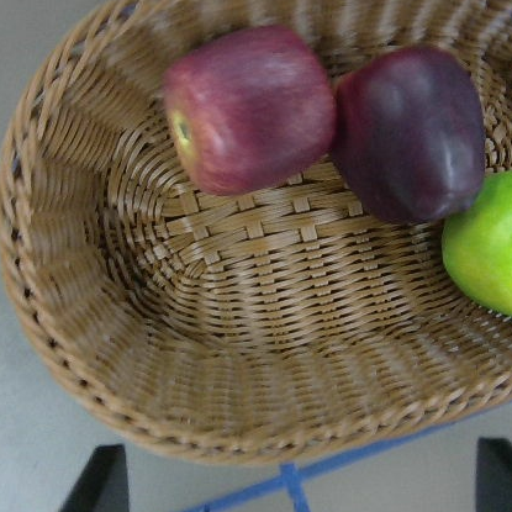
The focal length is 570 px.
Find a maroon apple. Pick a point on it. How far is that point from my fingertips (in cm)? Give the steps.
Where the fingertips would meet: at (297, 453), depth ≈ 16.0 cm
Maroon apple: at (407, 151), depth ≈ 25.2 cm
Ahead = object depth − fingertip depth = 25.2 − 16.0 = 9.2 cm
Right of the fingertips ≈ 5.5 cm
Down from the fingertips ≈ -10.0 cm
Distance = √(ahead² + right² + down²) = √(9.2² + 5.5² + (-10.0)²) = 14.7 cm
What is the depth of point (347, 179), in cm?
28.8
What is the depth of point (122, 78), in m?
0.269
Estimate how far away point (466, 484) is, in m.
0.392
